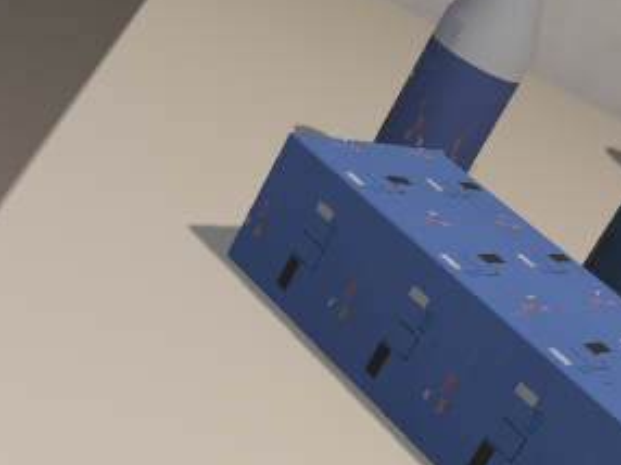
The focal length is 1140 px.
- Tell me whether the surface at [250, 248] is closer to the camera than the surface at [161, 366]. (Y/N)
= N
- Depth to the box at pixel [493, 350], please. Answer in centimetres. Leave out the unit.
= 38.3
- Depth-wise, which is further back, the surface at [461, 179] or the surface at [274, 444]?
= surface at [461, 179]
- Find which of the surface at [396, 140] and the surface at [370, 211] lies farther from the camera.
= surface at [396, 140]
